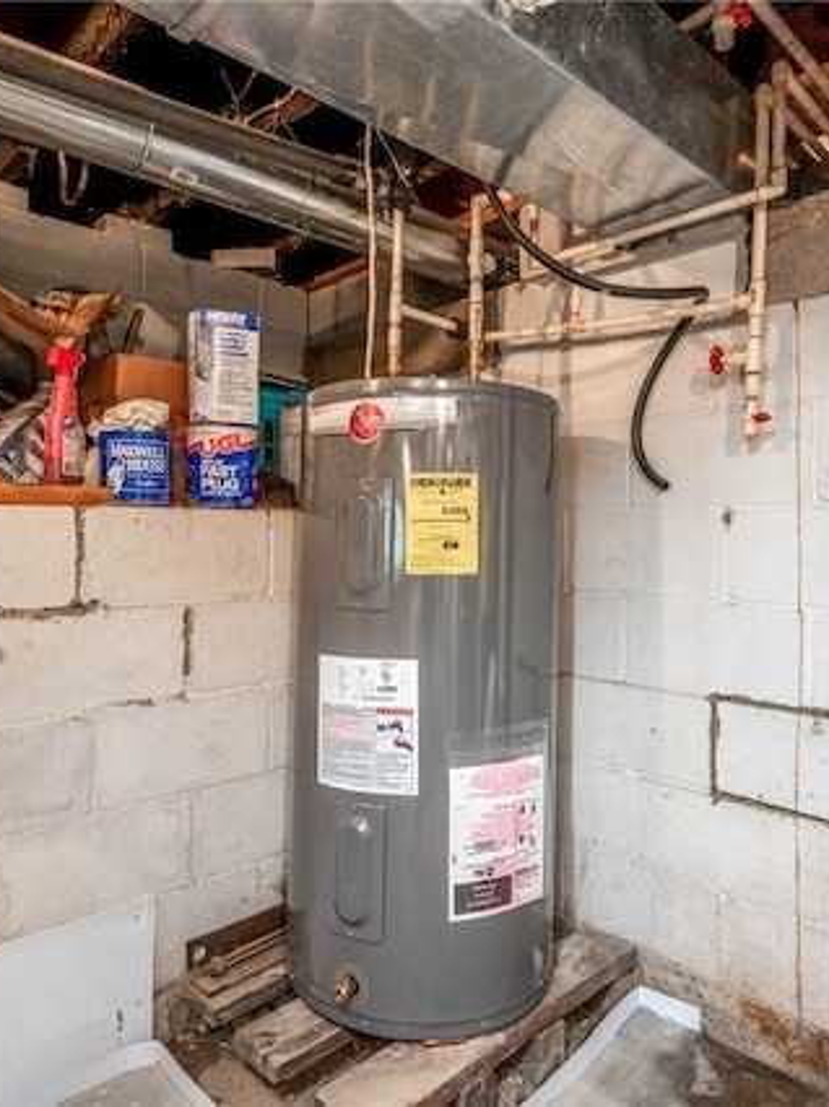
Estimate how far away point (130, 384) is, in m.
1.76
